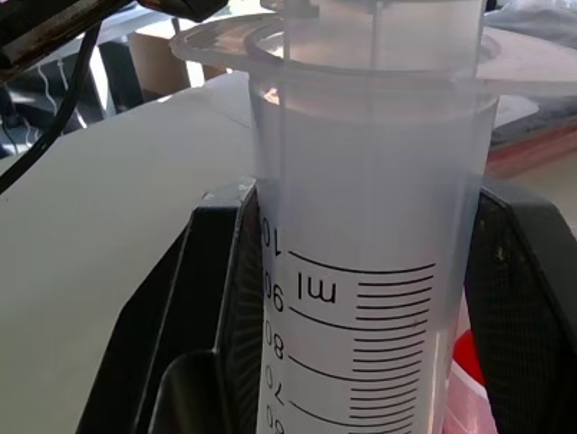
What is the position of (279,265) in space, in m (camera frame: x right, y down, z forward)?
(-0.001, 0.007, 0.089)

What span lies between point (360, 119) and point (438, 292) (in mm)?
31

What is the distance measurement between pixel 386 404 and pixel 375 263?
27 mm

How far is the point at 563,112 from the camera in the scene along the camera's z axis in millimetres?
419

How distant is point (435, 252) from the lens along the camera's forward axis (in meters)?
0.083

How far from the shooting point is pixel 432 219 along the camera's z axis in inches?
3.18

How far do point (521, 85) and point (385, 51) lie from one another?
0.019 metres

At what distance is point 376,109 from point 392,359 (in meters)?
0.041

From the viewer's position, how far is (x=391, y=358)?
3.55 inches

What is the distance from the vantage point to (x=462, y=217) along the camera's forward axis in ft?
0.275

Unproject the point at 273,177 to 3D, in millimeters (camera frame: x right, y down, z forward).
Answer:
(-2, -6, 84)

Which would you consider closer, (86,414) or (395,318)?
(86,414)

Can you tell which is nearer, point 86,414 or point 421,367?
point 86,414

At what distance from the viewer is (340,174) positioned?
7.7 cm

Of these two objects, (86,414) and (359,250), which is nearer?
(86,414)

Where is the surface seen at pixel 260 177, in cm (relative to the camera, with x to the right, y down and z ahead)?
(-0.4, -0.6, 8.8)

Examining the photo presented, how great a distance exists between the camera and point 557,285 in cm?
6.4

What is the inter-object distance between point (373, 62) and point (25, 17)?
63mm

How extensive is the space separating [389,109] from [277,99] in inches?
0.62

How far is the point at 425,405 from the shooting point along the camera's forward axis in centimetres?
9.9

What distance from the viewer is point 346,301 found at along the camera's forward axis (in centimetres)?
8.5
